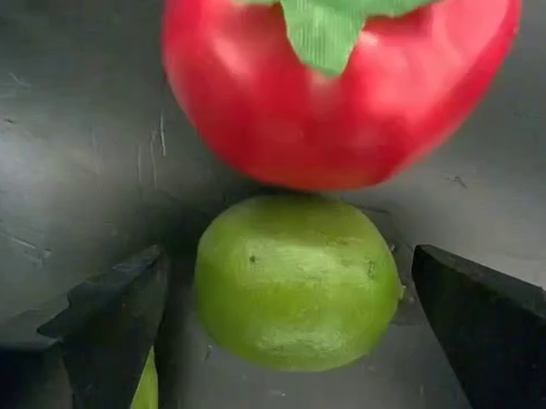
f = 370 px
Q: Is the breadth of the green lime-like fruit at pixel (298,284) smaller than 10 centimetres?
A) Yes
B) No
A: A
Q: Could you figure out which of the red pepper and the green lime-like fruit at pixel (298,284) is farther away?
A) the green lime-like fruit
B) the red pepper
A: A
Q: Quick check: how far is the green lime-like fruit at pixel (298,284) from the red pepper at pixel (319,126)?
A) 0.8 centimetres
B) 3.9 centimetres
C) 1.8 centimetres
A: B
